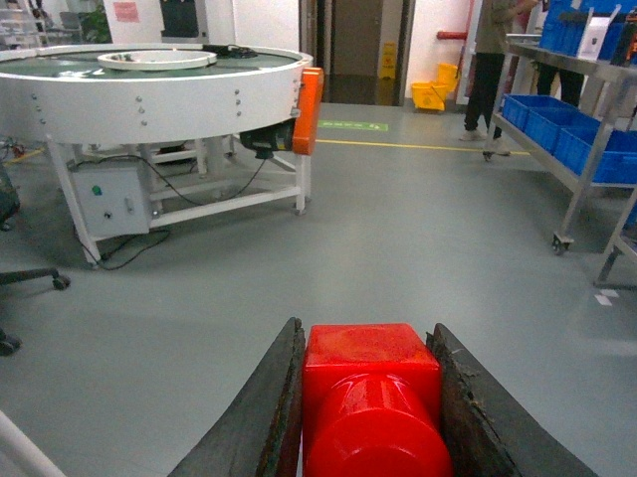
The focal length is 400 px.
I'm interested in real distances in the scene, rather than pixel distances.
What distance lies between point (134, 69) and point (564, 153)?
2.26 metres

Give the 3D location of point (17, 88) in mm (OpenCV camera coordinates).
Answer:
(-1130, -590, 1478)

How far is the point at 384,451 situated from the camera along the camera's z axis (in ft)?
0.22

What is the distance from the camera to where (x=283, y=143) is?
2.05 meters

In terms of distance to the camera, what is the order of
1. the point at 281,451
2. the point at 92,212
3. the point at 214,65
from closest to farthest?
1. the point at 281,451
2. the point at 92,212
3. the point at 214,65

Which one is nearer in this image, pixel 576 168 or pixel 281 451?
pixel 281 451

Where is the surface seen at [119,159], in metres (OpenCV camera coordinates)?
(-0.897, -0.391, 1.757)

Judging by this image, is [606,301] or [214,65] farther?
[214,65]

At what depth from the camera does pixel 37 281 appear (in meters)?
1.80

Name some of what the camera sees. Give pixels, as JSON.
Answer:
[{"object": "yellow mop bucket", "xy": [430, 91]}, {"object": "grey floor", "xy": [398, 229]}]

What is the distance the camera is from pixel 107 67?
1973 mm

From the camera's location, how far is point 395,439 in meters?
0.07

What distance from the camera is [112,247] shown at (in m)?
2.05

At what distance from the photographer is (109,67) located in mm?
1967

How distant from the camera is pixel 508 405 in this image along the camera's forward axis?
0.235ft

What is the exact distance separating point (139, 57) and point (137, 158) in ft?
3.28

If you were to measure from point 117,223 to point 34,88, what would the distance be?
592 millimetres

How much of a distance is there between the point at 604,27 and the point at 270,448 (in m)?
2.72
